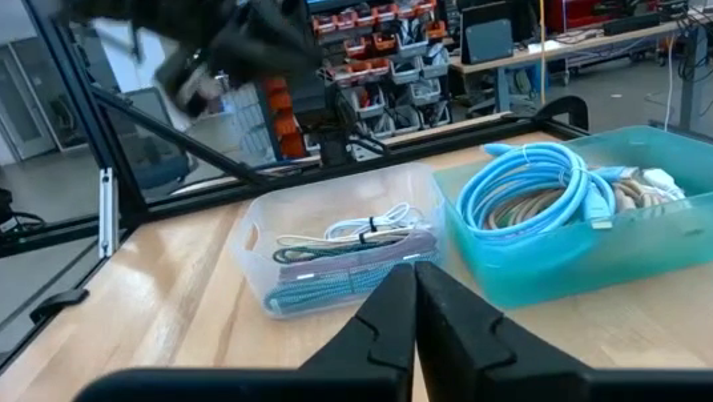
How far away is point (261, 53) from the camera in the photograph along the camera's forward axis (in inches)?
15.13

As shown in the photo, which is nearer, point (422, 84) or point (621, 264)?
point (621, 264)

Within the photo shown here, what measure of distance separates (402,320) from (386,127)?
2523mm

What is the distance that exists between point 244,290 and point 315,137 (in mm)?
350

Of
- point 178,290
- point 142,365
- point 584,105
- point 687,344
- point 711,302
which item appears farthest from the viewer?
point 584,105

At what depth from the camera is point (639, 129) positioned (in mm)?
479

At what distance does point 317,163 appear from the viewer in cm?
80.2

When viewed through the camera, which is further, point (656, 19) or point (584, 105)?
point (656, 19)

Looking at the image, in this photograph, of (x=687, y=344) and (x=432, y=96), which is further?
(x=432, y=96)

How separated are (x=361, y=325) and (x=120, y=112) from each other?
0.743 metres

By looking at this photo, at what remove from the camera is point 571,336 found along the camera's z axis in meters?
0.311

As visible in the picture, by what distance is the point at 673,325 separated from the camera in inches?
11.72

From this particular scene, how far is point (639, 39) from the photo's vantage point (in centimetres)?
222.9

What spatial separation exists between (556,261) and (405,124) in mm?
2269

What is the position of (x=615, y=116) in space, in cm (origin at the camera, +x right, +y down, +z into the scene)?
(202.9, -66.3, 330.5)

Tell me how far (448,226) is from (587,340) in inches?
6.91

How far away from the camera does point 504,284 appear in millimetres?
347

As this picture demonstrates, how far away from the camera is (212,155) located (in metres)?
0.723

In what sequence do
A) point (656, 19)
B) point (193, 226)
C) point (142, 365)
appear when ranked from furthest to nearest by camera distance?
point (656, 19) → point (193, 226) → point (142, 365)

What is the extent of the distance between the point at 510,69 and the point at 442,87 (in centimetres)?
58.8

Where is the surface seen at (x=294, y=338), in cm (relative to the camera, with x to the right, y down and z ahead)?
(-5.4, 12.2, 38.0)

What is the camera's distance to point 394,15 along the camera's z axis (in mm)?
2207

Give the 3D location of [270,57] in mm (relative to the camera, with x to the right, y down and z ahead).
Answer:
(-76, -127, 385)
